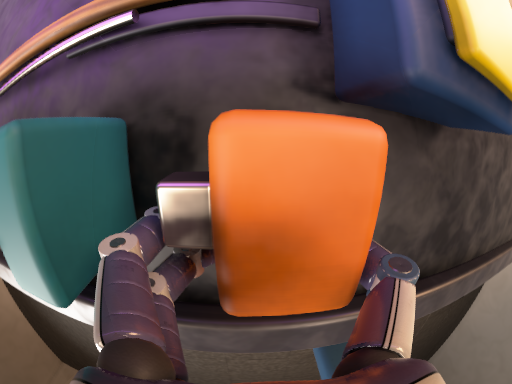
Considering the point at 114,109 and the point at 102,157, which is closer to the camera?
the point at 102,157

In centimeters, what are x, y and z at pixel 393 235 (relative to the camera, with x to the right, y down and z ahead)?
(14.3, 4.5, 18.2)

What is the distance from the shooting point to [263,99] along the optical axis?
143 mm

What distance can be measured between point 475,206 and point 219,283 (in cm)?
35.1

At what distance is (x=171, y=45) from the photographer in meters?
0.126

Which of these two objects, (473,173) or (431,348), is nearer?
(473,173)

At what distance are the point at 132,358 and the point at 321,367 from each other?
810 mm

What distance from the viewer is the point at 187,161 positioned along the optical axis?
0.503 ft

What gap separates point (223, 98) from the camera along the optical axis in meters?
0.141

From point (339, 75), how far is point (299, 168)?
11.2 cm

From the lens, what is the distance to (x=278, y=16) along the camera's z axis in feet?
0.371

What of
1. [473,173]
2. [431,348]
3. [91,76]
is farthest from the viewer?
[431,348]

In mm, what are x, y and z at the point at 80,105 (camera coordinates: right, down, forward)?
(-162, -80, 132)

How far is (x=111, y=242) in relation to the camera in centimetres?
6.6

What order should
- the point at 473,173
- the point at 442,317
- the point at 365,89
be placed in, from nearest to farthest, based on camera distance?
the point at 365,89 → the point at 473,173 → the point at 442,317

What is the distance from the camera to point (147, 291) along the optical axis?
0.176 ft

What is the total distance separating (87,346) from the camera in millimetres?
1582

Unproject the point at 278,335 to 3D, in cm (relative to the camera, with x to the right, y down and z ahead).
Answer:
(2.2, 13.9, 16.8)

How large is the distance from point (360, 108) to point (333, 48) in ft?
0.175

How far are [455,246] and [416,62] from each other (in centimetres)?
29.7

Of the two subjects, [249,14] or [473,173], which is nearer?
[249,14]

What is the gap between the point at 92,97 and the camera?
0.132 m

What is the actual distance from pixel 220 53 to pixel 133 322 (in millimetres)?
164
